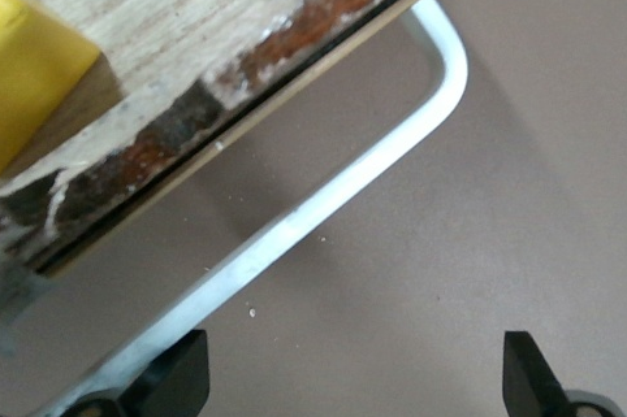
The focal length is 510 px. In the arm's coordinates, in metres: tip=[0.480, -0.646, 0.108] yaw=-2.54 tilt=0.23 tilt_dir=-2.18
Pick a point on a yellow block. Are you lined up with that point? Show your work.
Yellow block: pixel (27, 59)
Spot straight below the gripper: (323, 279)
Offset right in the picture ≈ -0.087 m
Offset up in the picture ≈ 0.092 m
Picture right, in the arm's axes = (cos(yaw), sin(yaw)) = (cos(-2.54), sin(-2.54)) = (-0.824, -0.566)
Picture up, in the arm's axes = (-sin(yaw), cos(yaw)) = (0.566, -0.824)
Move = offset right × picture right + offset up × picture up = -0.087 × (-0.824, -0.566) + 0.092 × (0.566, -0.824) = (0.124, -0.027) m
Target = tip + move = (0.480, -0.646) + (0.124, -0.027) = (0.604, -0.673) m
Length of the move = √(0.124² + (-0.027)²) = 0.127 m
Lined up (within 0.02 m)? 0.127 ≥ 0.02, so no
